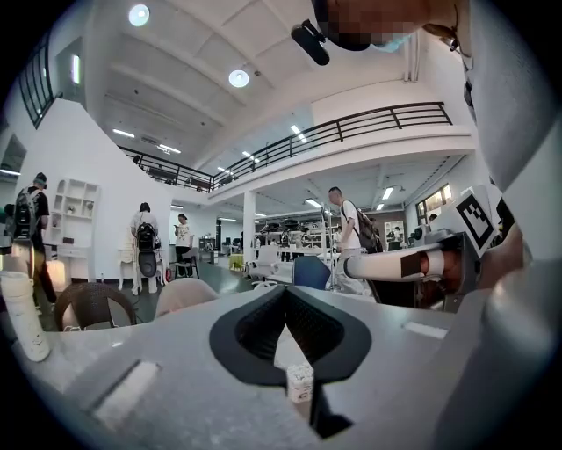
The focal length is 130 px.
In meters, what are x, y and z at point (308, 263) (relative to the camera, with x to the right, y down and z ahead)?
(0.256, 0.441, 1.309)

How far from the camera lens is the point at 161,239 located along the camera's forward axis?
2.279 metres

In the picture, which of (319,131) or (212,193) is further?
(212,193)

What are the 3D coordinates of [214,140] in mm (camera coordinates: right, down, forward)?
(-3287, -3823, 5333)

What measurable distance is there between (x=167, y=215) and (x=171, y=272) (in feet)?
4.389

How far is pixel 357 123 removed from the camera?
93.95 inches

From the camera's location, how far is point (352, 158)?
2202mm

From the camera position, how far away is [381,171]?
256.5cm

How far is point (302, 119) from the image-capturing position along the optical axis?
185.54 inches

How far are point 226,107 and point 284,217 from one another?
5135 mm

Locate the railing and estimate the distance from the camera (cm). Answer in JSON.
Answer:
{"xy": [351, 133], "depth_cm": 244.8}

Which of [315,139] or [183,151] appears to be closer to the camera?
[315,139]

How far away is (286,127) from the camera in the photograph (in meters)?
5.129

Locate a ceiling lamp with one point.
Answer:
(238,78)

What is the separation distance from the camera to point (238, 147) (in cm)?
618.1

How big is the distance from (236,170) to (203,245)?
354.1 cm

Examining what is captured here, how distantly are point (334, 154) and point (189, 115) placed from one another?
6.009 m

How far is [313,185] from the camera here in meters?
3.777

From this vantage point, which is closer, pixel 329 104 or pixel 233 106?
pixel 329 104
